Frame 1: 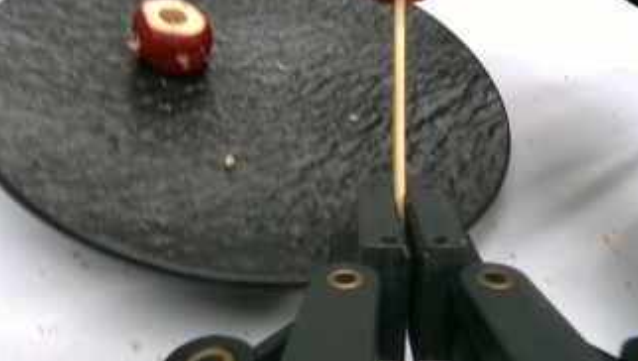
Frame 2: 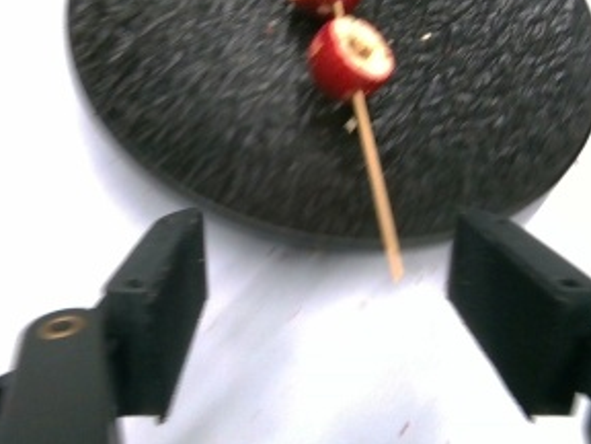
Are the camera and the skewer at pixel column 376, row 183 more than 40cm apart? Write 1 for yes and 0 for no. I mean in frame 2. 0
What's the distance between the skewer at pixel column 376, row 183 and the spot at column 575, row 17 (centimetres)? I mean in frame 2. 12.0cm.
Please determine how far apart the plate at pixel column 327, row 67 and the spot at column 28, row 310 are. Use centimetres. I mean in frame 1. 15.0cm.
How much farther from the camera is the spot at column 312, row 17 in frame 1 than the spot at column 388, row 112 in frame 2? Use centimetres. 6.0cm.
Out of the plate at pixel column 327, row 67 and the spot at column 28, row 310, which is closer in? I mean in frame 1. The spot at column 28, row 310.
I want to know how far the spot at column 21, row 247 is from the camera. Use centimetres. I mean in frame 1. 13.4cm.
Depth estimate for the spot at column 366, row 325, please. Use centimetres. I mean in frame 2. 14.9cm.
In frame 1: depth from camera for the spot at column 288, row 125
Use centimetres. 17.7cm.
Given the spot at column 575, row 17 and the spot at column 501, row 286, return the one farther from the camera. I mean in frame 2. The spot at column 575, row 17.
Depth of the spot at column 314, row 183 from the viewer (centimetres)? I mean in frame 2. 14.9cm.
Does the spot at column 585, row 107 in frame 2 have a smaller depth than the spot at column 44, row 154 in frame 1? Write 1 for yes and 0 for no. 0
